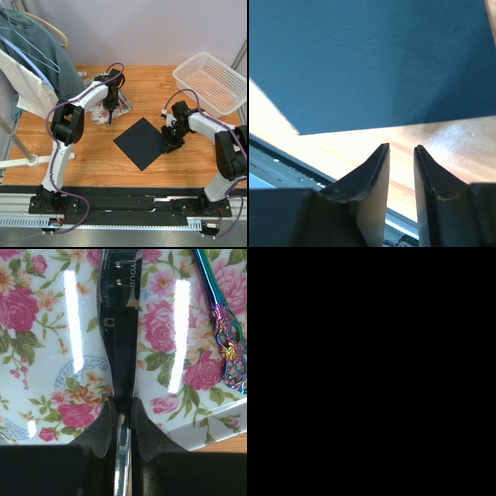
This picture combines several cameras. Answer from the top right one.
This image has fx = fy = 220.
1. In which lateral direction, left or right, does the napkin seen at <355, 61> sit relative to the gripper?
left
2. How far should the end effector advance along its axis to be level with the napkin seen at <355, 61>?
~0.030 m
